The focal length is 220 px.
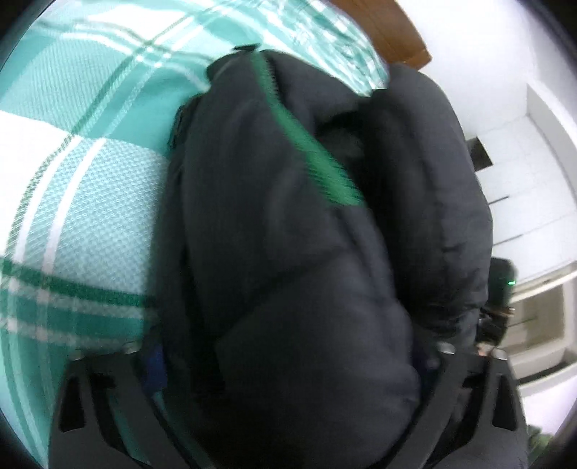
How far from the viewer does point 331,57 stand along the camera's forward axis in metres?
0.46

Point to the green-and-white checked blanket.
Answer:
[90, 162]

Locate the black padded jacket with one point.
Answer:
[310,253]

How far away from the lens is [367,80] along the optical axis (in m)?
0.86
